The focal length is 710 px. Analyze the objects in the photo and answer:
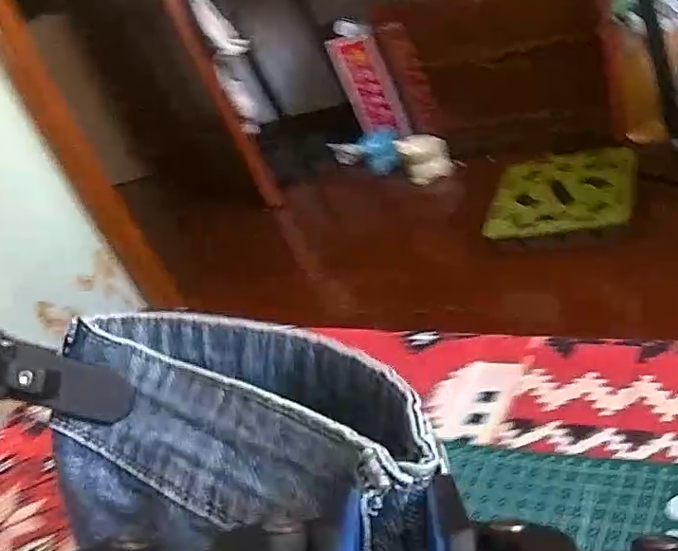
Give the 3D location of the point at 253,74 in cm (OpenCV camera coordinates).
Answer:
(-25.9, -60.1, 204.0)

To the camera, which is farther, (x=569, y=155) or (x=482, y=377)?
(x=569, y=155)

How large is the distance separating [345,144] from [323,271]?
64.8cm

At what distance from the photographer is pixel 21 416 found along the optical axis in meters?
0.61

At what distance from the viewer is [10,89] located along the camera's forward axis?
1.48 metres

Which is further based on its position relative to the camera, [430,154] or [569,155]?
[430,154]

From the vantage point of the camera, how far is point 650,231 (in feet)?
4.14

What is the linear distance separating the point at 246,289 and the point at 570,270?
2.706 feet

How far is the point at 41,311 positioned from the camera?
5.081 ft

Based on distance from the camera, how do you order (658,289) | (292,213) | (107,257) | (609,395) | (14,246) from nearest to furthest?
(609,395)
(658,289)
(14,246)
(107,257)
(292,213)

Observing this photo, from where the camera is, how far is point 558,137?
164.0 cm

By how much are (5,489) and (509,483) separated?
412 mm

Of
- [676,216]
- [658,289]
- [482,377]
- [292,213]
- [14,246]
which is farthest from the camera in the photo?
[292,213]

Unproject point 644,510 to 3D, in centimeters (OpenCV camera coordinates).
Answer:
(13.6, 10.5, 28.2)

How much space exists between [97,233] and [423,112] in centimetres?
92.2

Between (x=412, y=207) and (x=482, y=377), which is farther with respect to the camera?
(x=412, y=207)

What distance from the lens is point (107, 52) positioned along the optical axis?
234.3 centimetres

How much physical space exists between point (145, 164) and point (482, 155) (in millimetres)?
1383

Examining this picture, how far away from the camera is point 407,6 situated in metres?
1.69

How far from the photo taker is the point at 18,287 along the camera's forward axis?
1.50 metres

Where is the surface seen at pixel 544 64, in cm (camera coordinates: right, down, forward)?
(48.1, -50.8, 157.8)

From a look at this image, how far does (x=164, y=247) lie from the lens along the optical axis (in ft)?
7.21

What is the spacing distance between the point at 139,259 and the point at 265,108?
644mm
